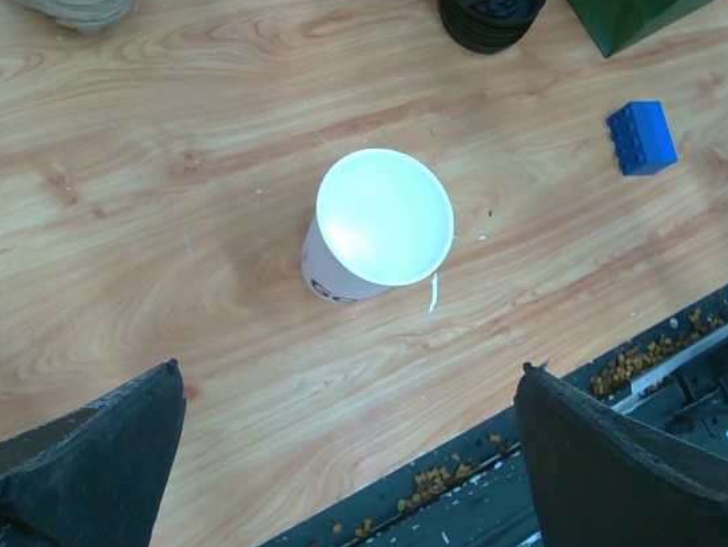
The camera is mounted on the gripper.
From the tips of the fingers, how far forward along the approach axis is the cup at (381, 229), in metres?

About 0.177 metres along the axis.

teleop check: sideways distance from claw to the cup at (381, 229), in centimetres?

Something like 1.7 centimetres right.

